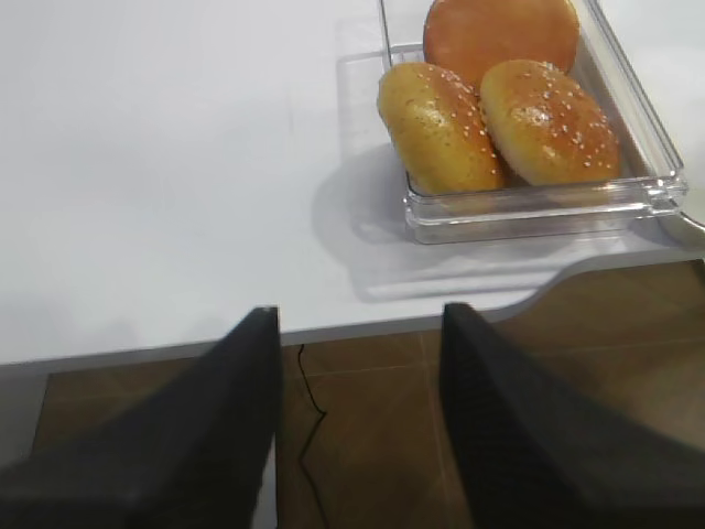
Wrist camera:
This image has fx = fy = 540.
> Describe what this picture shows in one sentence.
A dark two-fingered gripper reaches over a brown tiled floor toward a white table, where a clear container holds shiny golden-brown buns.
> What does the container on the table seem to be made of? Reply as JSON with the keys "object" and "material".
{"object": "container", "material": "clear plastic"}
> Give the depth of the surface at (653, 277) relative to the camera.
about 46 inches
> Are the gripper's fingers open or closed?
The gripper's fingers are open.
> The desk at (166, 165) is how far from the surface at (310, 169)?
about 4 inches
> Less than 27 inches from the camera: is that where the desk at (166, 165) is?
yes
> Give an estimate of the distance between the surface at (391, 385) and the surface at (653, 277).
about 24 inches
